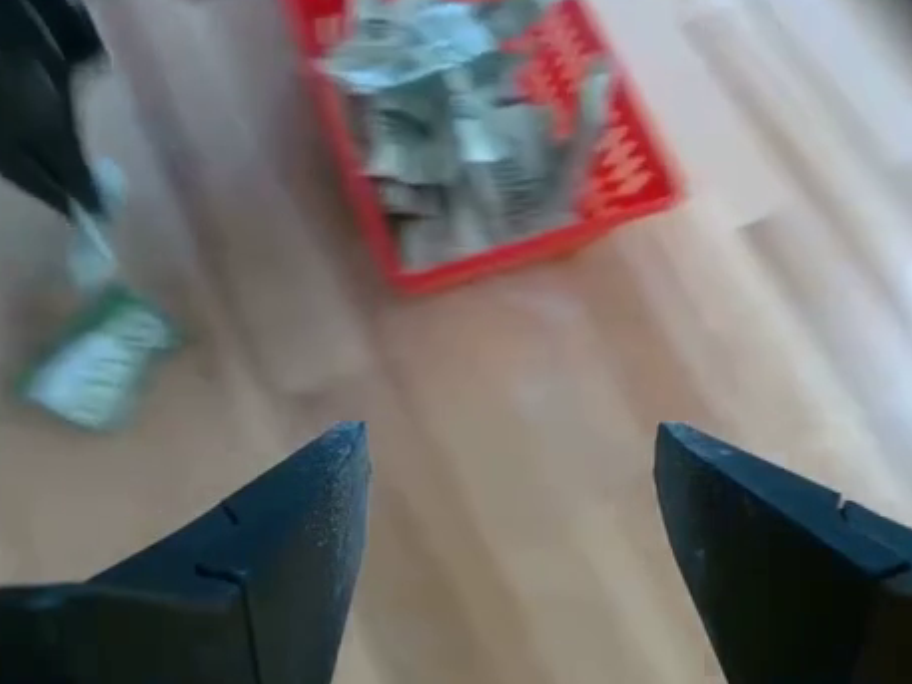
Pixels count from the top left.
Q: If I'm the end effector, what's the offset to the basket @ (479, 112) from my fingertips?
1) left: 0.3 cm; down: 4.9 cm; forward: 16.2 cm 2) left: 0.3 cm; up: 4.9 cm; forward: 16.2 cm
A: 2) left: 0.3 cm; up: 4.9 cm; forward: 16.2 cm
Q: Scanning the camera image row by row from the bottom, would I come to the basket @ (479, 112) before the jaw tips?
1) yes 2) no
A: 2) no
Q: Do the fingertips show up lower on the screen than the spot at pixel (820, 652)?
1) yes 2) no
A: 2) no
